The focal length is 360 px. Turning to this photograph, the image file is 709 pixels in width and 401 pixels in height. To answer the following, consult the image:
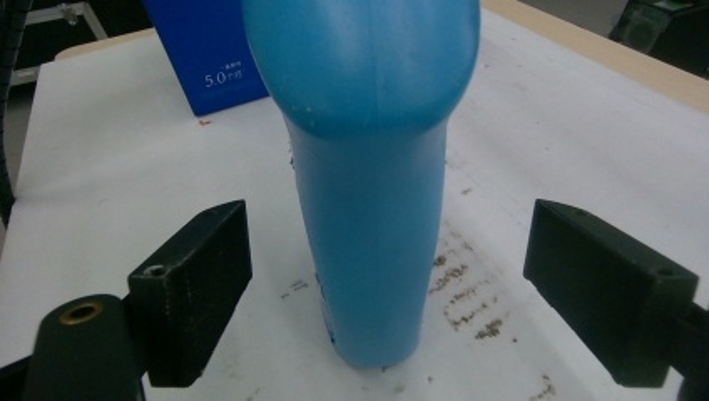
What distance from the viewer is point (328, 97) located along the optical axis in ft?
0.209

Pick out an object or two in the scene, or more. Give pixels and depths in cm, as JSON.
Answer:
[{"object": "blue bottle", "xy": [368, 176], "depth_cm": 7.8}]

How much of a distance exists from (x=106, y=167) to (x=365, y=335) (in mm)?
259

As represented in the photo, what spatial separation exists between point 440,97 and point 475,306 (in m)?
0.151

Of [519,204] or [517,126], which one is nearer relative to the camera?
[519,204]

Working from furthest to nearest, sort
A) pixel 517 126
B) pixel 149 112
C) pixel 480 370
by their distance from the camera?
pixel 149 112 > pixel 517 126 > pixel 480 370

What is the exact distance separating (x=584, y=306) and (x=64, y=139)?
1.276ft

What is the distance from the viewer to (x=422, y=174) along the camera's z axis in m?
0.083

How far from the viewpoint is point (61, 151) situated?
11.84 inches

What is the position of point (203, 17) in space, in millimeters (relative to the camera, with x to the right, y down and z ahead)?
(-113, -137, 271)

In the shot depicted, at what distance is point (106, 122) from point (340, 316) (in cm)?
31.4

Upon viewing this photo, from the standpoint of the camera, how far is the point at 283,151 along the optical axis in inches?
11.09

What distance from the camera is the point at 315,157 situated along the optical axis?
77 mm

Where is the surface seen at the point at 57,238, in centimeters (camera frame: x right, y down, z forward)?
(-19.5, 2.5, 23.7)

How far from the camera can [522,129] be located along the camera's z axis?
0.930 feet

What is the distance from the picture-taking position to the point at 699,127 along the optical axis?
27.4 centimetres

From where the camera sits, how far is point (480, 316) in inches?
7.29

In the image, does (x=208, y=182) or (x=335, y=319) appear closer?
(x=335, y=319)
